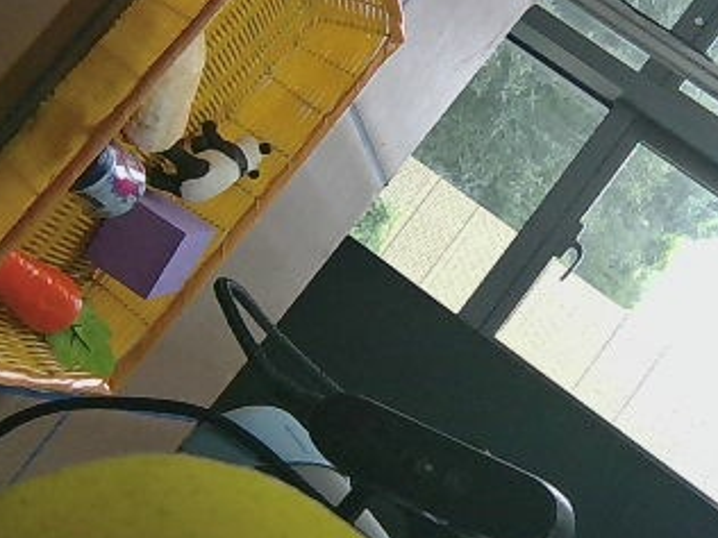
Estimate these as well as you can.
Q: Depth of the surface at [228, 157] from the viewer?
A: approx. 84.3cm
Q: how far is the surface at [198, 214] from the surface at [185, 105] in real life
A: approx. 18.0cm
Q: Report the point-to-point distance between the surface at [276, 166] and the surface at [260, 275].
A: approx. 37.3cm
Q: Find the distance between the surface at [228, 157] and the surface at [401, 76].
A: approx. 42.7cm
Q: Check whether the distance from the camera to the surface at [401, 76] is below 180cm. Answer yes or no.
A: yes
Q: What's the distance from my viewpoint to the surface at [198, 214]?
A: approx. 88.4cm
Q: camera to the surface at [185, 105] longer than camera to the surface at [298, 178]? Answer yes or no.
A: no
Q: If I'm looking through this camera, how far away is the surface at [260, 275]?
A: approx. 126.4cm
